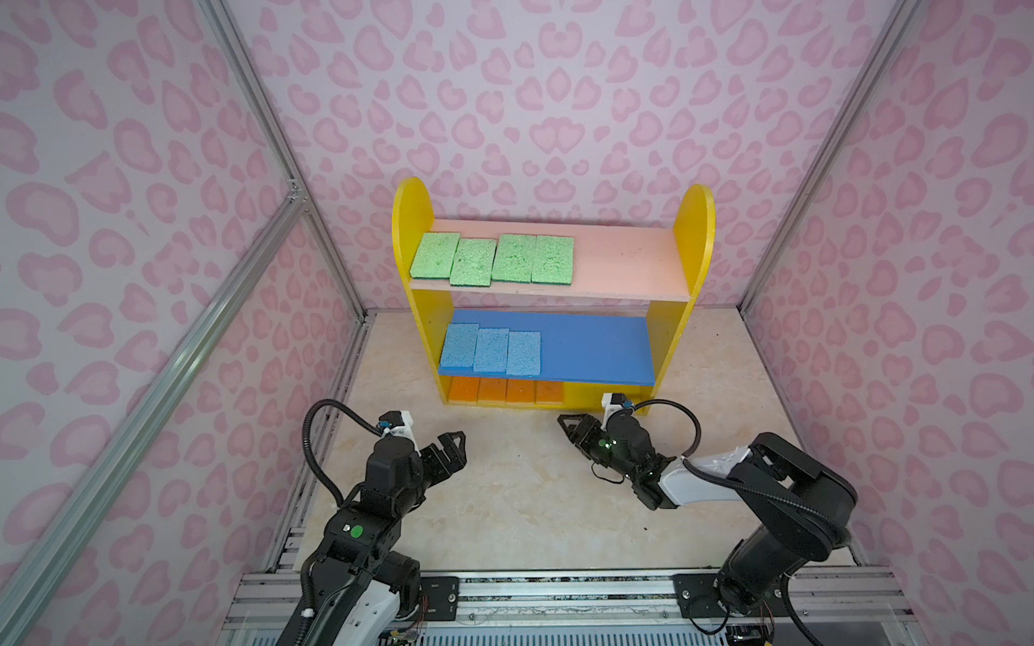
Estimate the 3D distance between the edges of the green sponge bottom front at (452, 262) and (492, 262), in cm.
7.1
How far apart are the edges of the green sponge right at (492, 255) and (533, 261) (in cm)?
7.5
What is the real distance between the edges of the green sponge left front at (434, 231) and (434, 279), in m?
0.116
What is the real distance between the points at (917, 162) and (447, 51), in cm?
88.2
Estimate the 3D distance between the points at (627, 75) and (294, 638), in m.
1.040
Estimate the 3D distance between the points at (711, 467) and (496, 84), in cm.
80.8
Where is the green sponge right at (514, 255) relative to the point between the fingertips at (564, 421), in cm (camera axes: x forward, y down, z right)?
-16.7, -33.1, -10.3
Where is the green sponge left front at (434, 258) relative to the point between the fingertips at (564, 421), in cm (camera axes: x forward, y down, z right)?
-17.5, -32.3, -24.4
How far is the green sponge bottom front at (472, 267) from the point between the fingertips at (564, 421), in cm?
39.9
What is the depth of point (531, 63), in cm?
79.0
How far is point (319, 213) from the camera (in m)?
1.000
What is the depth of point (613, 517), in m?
0.847
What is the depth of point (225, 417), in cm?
74.8
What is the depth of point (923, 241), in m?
0.710
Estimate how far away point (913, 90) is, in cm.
71.7
